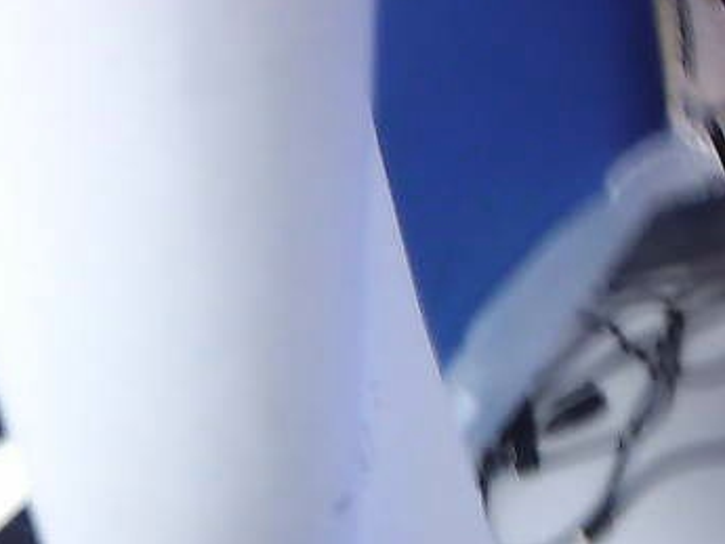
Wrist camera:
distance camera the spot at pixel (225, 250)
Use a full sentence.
The camera sees the spot at pixel (225, 250) at a depth of 2.6 inches.
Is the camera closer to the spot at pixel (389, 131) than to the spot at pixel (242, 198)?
No.
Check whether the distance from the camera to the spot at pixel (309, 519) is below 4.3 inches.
Yes.
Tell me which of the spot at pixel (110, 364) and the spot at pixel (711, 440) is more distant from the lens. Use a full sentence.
In this photo, of the spot at pixel (110, 364) and the spot at pixel (711, 440), the more distant one is the spot at pixel (711, 440).
